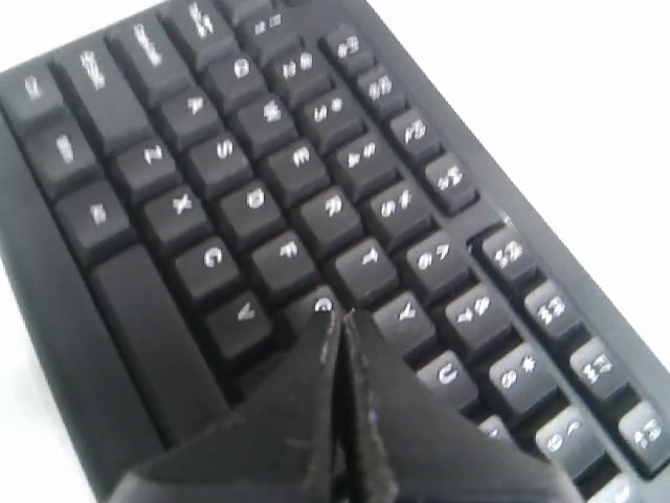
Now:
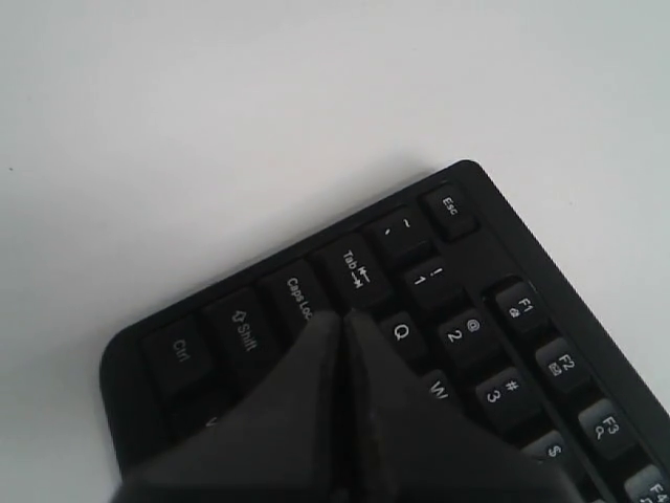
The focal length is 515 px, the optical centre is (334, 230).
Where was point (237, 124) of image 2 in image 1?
out of view
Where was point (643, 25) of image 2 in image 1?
out of view
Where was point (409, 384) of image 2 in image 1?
on the gripper
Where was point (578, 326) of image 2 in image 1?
[397, 66]
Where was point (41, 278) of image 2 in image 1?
out of view
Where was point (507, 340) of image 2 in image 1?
[335, 78]
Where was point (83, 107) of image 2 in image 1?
out of view
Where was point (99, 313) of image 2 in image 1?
out of view
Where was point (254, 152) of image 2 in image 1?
out of view
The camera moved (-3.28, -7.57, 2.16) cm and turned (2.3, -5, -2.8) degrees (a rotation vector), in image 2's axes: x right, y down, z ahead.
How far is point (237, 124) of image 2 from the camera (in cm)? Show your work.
Match in image 1: out of view, so can't triangulate
Depth: about 20.6 cm
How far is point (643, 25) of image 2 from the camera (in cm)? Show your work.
Match in image 1: out of view, so can't triangulate
Depth: about 23.1 cm
